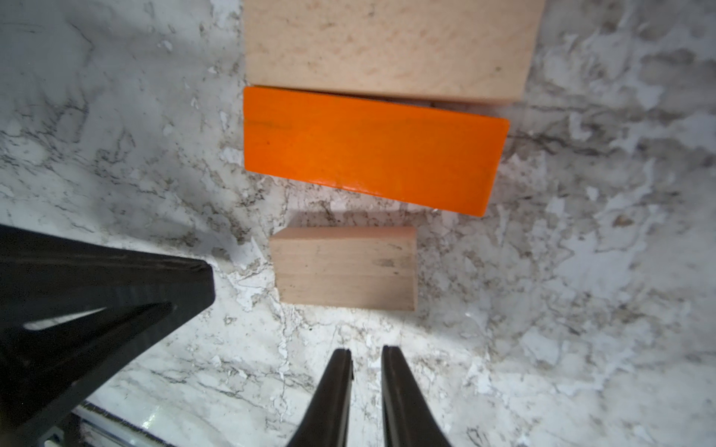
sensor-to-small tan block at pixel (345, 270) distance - 10 centimetres.
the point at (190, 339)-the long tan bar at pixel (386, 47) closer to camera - The long tan bar at pixel (386, 47).
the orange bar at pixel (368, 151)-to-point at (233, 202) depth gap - 3 centimetres.
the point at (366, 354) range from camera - 12 centimetres.
